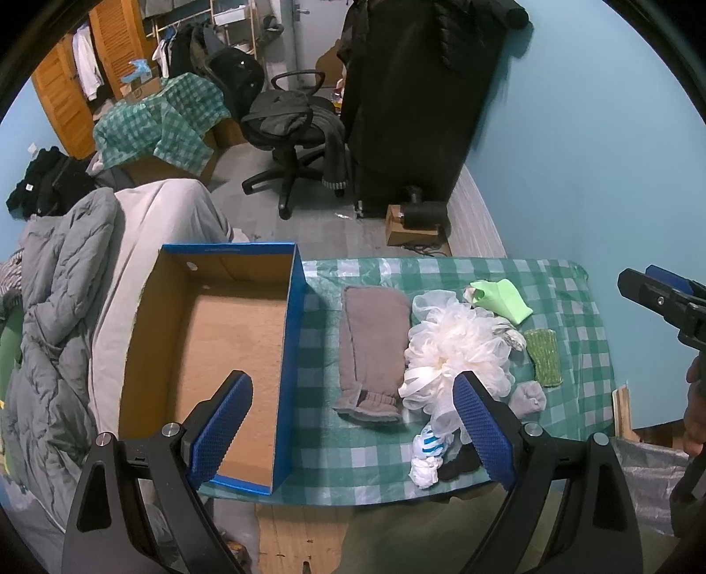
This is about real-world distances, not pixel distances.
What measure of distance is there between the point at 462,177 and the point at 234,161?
1.489 m

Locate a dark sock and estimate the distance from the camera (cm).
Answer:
(461,462), 29.5 cm

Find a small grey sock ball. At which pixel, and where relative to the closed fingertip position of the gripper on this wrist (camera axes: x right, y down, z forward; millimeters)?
(527, 398), offset (267, 117, 195)

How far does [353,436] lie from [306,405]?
0.078 m

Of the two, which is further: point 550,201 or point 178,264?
point 550,201

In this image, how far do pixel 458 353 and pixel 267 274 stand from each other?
0.965 feet

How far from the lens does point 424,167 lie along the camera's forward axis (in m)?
1.049

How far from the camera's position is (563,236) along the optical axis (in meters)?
0.527

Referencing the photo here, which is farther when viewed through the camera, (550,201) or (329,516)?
(329,516)

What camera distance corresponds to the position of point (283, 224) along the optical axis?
1.358 metres

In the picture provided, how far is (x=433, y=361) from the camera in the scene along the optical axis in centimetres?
29.8

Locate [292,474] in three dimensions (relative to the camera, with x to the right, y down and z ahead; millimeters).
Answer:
(-82, 246, 311)

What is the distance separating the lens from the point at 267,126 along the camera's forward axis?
957mm

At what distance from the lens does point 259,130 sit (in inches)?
37.72

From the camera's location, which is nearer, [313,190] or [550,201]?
[550,201]

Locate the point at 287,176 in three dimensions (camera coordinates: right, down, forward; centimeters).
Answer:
(-34.9, -65.7, 134.6)

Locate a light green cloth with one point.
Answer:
(505, 298)

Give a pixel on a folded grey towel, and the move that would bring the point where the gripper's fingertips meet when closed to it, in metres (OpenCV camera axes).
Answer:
(375, 345), offset (0.033, 0.030, 0.231)

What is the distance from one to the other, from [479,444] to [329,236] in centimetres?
130.6

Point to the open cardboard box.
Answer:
[230,336]

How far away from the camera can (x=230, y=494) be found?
287 mm

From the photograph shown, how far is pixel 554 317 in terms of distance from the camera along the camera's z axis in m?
0.418

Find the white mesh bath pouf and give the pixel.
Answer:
(459, 349)
